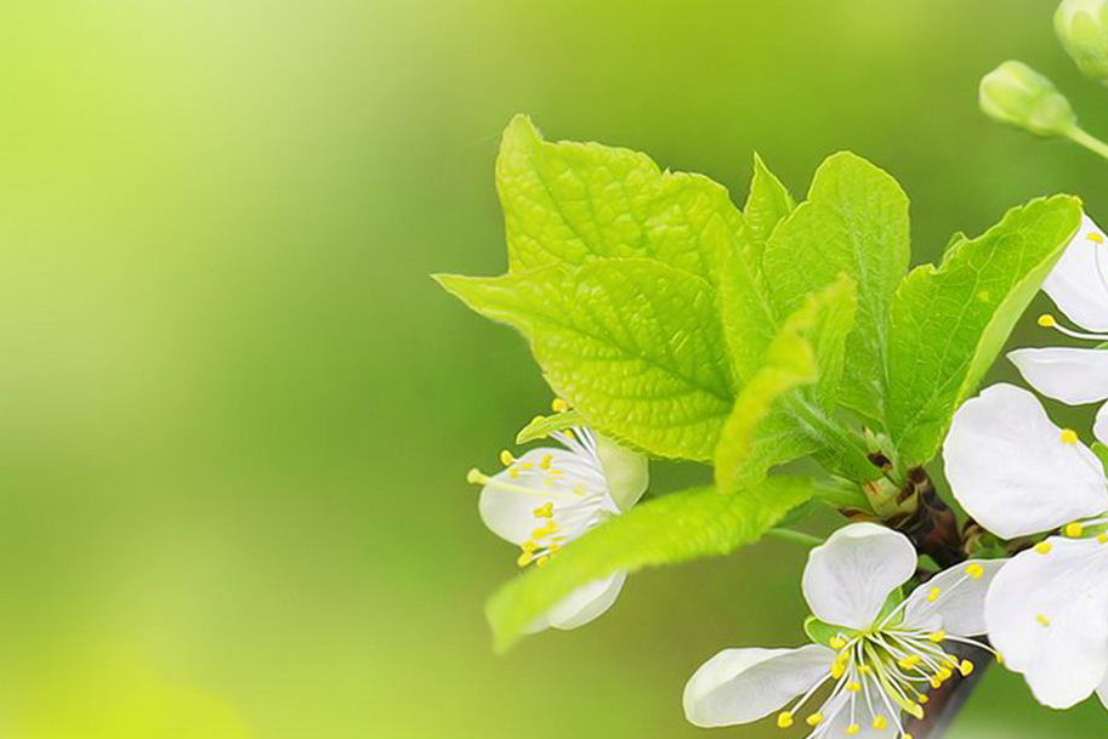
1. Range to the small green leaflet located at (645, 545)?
4.2 inches from the camera.
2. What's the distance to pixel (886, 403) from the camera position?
Its depth is about 4.9 inches.
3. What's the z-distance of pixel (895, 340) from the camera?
That's 4.9 inches.
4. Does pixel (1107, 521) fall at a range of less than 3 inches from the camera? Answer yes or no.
No
